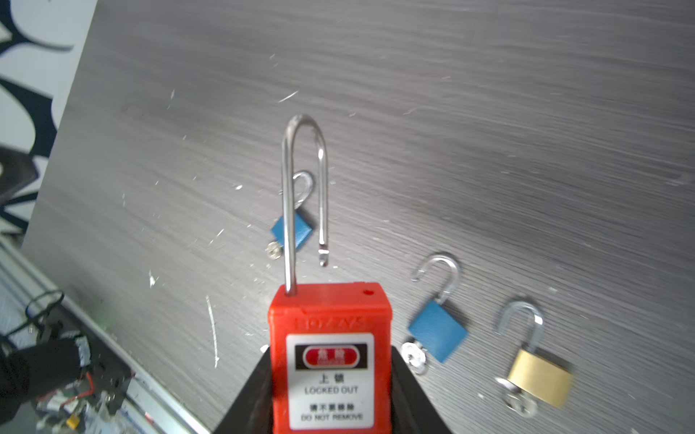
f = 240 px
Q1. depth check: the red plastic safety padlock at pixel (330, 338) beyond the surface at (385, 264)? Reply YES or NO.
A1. NO.

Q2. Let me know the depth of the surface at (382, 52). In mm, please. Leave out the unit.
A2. 254

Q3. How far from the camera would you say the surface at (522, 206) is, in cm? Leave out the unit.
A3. 20.7

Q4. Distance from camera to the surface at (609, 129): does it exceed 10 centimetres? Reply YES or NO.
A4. YES.

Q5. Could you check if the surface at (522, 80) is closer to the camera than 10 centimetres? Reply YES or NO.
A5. NO.

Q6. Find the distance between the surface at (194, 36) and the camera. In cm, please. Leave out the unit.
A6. 34.0

